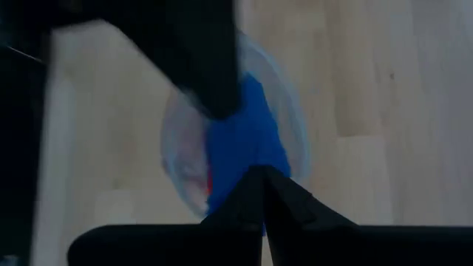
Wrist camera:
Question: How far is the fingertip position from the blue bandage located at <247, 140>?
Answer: About 1.7 centimeters.

